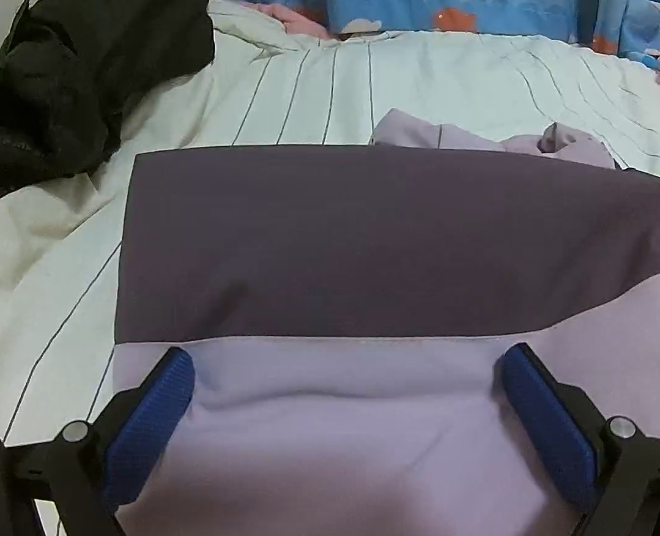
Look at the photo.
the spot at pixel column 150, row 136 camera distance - 0.41 m
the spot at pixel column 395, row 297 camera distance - 0.14 m
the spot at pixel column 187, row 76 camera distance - 0.44 m
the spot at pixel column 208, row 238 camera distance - 0.14 m
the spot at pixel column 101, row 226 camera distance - 0.29 m
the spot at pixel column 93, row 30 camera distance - 0.28 m
